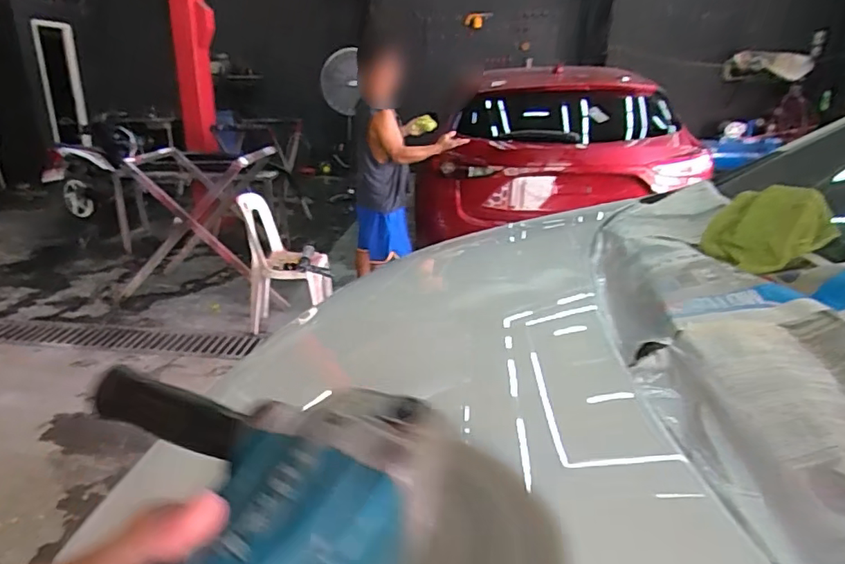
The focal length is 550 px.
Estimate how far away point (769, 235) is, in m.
0.638
